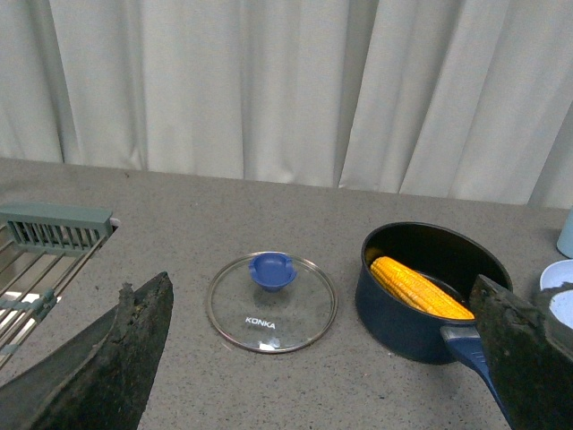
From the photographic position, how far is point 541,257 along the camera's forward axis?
58.6cm

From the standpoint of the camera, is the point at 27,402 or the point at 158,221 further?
the point at 158,221

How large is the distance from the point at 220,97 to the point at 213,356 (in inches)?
17.92

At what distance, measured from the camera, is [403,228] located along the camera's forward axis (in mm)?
480

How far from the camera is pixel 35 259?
1.942ft

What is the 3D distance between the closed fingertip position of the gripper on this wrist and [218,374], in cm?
31.9

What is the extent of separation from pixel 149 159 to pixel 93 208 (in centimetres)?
16.3

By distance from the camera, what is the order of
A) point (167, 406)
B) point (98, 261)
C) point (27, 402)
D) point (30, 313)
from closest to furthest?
point (27, 402)
point (167, 406)
point (30, 313)
point (98, 261)

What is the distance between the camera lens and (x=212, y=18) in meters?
0.577

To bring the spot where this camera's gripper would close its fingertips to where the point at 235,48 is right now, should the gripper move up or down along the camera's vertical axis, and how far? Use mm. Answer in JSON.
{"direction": "up", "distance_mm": 309}

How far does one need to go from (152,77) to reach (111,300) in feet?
1.335

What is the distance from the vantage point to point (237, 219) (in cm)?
61.8

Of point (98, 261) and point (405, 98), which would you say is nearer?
point (98, 261)

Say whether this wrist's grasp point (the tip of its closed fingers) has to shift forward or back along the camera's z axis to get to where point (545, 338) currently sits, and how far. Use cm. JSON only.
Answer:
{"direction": "back", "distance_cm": 2.9}

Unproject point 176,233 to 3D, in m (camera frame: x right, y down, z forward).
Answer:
(-0.177, 0.020, 0.578)

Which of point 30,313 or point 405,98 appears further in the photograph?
point 405,98

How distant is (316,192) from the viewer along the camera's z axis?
2.348 feet

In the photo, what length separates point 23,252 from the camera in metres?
0.610

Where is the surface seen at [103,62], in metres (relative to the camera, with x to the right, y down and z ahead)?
(-0.325, -0.282, 0.630)

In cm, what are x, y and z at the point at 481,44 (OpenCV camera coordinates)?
(30.9, -27.9, 56.0)

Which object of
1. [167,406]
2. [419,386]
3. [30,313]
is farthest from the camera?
[30,313]

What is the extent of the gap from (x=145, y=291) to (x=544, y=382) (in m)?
0.090

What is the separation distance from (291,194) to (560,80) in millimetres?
493

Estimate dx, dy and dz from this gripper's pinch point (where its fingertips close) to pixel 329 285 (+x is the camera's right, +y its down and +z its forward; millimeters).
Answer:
(50, 70, 391)

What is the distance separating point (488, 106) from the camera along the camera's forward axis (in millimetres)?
629

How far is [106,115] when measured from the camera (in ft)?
2.255

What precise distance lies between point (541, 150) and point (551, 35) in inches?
7.82
